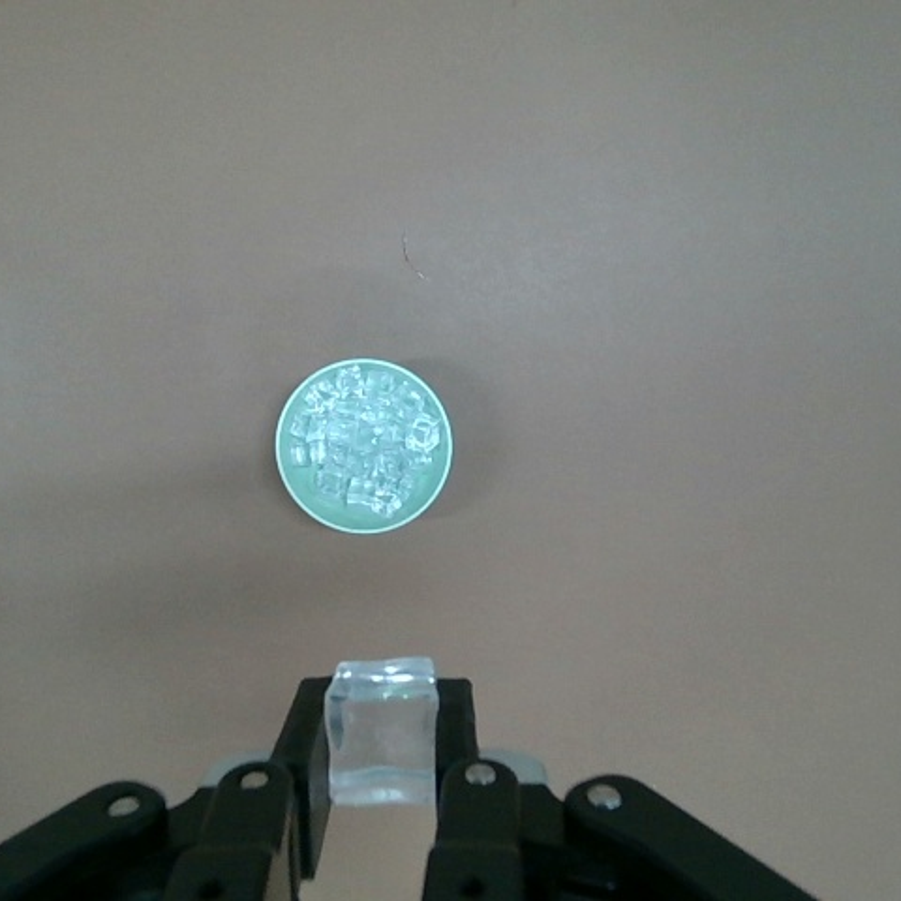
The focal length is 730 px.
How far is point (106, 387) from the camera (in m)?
0.596
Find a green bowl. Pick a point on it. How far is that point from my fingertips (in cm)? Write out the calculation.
Where the fingertips would meet: at (384, 718), depth: about 16.4 cm
Green bowl: at (288, 451), depth: about 56.6 cm
Forward = object depth - fingertip depth = 56.6 - 16.4 = 40.2 cm
Right of the fingertips: about -10.1 cm
Down from the fingertips: about -6.1 cm
Distance = sqrt(forward^2 + right^2 + down^2) = sqrt(40.2^2 + (-10.1)^2 + (-6.1)^2) = 41.9 cm
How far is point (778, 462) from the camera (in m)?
0.619
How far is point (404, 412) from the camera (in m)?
0.572
